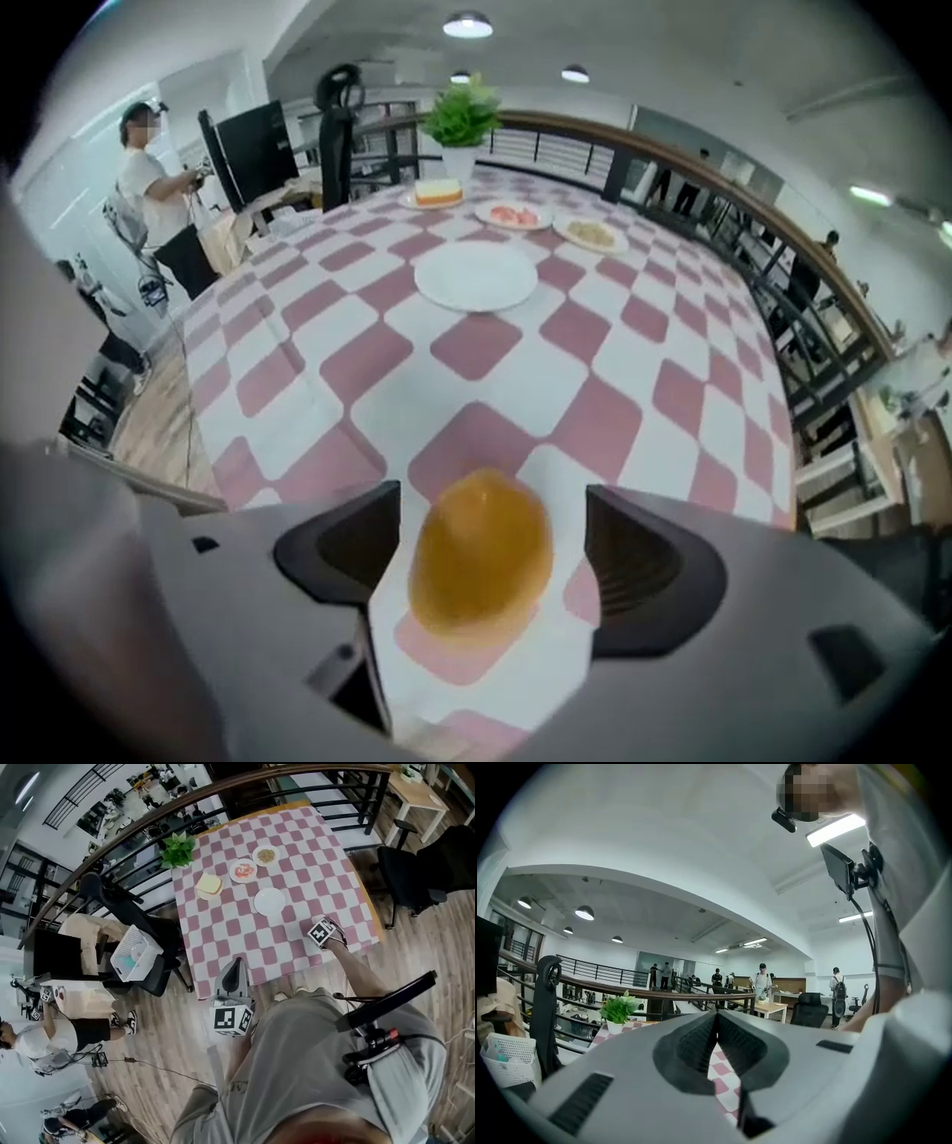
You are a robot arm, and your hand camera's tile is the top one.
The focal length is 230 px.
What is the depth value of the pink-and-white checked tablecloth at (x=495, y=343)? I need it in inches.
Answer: It's about 8.8 inches away.
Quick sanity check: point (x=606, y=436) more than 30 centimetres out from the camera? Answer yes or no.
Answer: No.
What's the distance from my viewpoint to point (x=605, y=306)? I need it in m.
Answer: The camera is 0.262 metres from point (x=605, y=306).
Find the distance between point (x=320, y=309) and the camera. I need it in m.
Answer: Looks like 0.247 metres.
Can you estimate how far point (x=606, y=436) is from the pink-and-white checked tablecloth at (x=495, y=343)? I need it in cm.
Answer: It comes to 13.2 centimetres.
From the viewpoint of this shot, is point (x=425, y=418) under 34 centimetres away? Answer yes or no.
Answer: Yes.
